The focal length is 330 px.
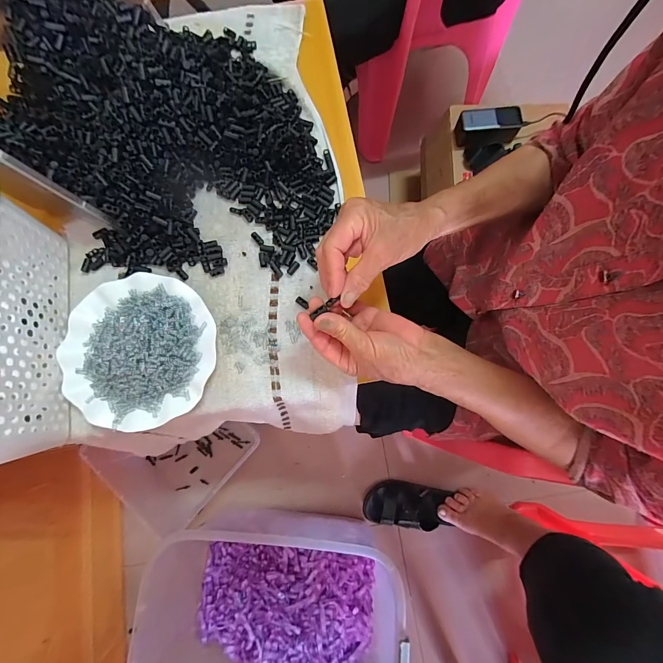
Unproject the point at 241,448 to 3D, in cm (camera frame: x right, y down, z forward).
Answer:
(-23.5, 30.7, 86.3)

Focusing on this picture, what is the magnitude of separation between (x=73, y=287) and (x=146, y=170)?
18.0 centimetres

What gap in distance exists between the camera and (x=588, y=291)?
0.28 metres

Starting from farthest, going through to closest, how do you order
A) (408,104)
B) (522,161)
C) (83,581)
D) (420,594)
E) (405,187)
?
(408,104) > (405,187) > (420,594) > (83,581) > (522,161)

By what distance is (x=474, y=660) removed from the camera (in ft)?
2.64

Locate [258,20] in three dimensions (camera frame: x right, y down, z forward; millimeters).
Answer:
(-112, -475, 503)

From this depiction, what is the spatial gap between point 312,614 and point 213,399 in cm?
59.8

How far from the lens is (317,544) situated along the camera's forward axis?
59.3 centimetres

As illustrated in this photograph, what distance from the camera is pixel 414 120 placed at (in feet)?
4.01

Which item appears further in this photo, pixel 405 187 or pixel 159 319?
pixel 405 187

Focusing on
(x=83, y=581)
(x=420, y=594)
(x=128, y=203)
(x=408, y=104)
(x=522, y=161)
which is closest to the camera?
(x=522, y=161)

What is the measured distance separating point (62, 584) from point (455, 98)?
1.73 meters

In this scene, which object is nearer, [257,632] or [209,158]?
[209,158]

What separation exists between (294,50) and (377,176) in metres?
0.54

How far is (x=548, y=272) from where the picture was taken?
12.69 inches

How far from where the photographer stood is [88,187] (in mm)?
388

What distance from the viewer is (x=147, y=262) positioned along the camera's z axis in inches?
16.92

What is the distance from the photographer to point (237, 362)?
407 mm

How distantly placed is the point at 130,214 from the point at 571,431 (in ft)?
1.79

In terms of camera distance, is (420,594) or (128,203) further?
(420,594)

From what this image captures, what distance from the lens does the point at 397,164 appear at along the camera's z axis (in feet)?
3.31

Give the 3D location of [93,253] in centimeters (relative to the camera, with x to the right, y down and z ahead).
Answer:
(-31.5, -10.4, 43.6)

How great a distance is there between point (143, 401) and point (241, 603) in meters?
0.62
